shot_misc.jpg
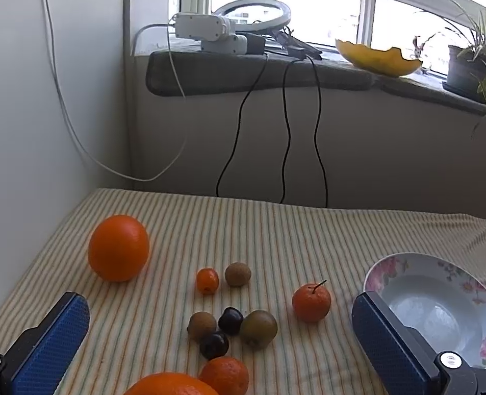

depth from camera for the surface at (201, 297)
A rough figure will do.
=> 303 mm
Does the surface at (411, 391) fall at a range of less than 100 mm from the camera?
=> yes
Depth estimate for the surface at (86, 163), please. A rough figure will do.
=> 438 mm
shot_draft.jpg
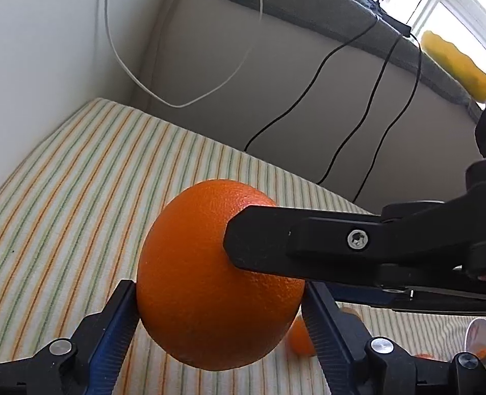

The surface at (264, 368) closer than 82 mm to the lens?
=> no
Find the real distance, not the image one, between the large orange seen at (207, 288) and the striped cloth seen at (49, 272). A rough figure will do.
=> 108 mm
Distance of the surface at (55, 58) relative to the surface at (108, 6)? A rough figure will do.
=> 73 mm
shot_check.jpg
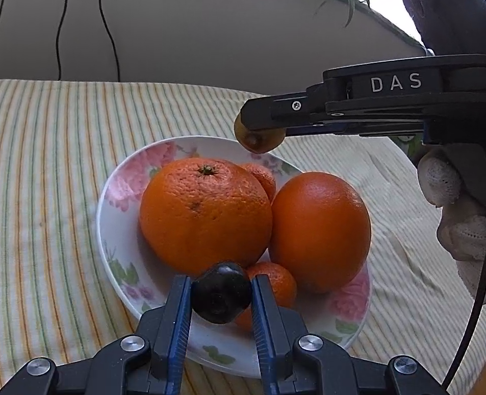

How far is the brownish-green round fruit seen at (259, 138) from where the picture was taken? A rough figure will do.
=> 174 mm
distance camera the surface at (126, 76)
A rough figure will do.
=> 465 mm
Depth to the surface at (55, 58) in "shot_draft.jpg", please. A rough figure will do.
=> 163 mm
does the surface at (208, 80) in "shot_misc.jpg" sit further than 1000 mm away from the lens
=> no
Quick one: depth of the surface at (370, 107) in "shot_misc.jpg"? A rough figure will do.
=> 545 mm
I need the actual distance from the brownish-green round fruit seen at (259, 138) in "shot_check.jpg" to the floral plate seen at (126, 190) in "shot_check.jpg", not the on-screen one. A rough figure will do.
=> 84 mm
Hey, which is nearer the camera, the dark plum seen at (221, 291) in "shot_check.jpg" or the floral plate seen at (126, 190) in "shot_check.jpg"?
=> the dark plum
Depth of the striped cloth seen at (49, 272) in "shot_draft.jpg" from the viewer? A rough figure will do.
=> 140 mm
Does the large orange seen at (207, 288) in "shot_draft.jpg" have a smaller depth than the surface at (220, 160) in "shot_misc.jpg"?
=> yes
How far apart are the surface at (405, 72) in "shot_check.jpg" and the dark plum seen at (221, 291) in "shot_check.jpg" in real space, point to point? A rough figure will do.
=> 105 mm
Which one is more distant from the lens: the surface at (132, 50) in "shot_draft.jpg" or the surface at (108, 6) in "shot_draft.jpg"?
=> the surface at (132, 50) in "shot_draft.jpg"
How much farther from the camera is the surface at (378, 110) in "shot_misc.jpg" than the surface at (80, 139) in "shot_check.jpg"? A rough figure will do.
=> 320 mm
